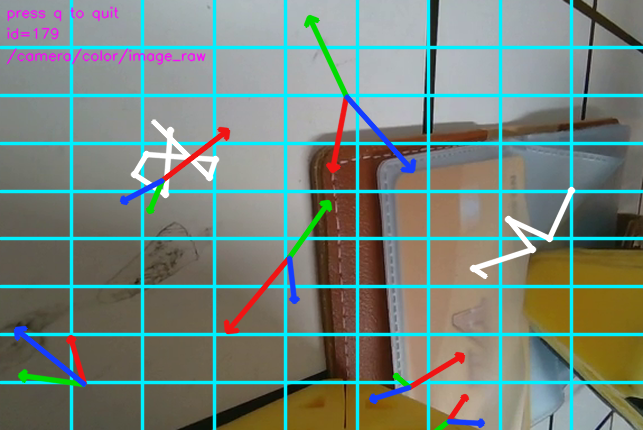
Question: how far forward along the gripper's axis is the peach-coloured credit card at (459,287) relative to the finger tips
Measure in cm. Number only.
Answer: 1.9

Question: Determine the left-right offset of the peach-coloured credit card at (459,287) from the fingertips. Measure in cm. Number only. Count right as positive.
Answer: 2.7

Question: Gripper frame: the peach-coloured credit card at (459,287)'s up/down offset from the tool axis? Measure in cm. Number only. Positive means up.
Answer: 1.6

